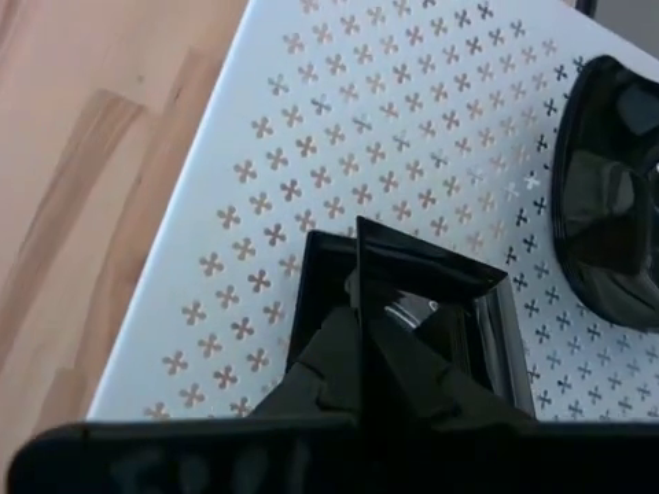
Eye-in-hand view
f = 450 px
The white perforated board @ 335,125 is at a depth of 15.4 cm.
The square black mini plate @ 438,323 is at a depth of 13.3 cm.
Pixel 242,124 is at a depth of 14.5 cm.
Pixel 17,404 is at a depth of 25.3 cm.
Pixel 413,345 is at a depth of 8.5 cm.
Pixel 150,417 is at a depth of 13.2 cm.
